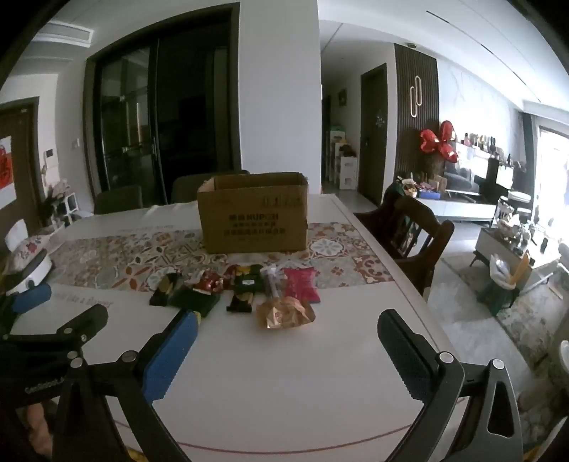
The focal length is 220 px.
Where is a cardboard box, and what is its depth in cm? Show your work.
Location: (245, 212)
Edge pixels: (199, 215), (307, 211)
Apparent size = √((307 − 199)² + (215 − 211)²) = 108 px
Real size ≈ 22.6 cm
Depth = focal length × real size / apparent size = 220 × 22.6 / 108 = 46.0 cm
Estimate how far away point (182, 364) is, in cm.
23.8
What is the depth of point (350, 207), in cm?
291.7
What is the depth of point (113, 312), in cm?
30.3
